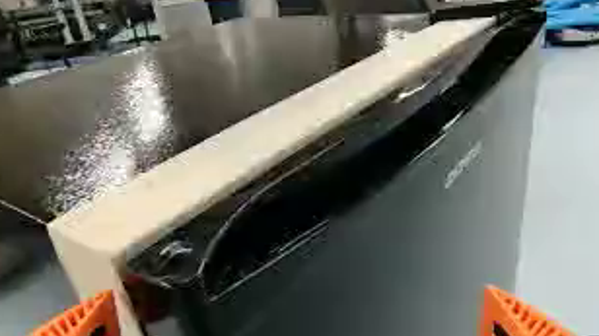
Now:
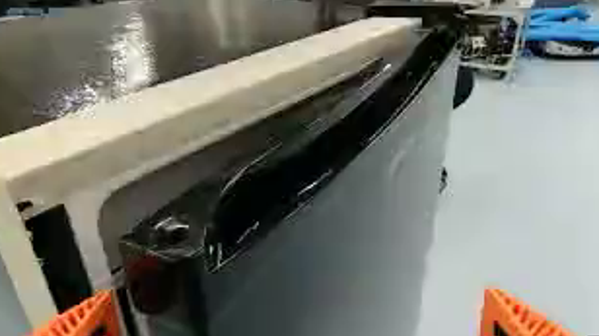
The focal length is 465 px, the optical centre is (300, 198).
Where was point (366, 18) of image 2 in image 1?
[434, 23]
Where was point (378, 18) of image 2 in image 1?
[447, 21]
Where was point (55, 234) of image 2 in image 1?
moved
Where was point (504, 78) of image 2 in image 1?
hidden
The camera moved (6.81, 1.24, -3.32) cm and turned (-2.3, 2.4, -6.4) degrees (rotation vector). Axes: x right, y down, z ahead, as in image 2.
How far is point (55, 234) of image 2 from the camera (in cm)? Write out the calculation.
In image 1: it moved, so can't triangulate
Estimated depth ≈ 22.5 cm
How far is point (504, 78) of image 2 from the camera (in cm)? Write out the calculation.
In image 1: hidden, so can't triangulate
Estimated depth ≈ 296.7 cm
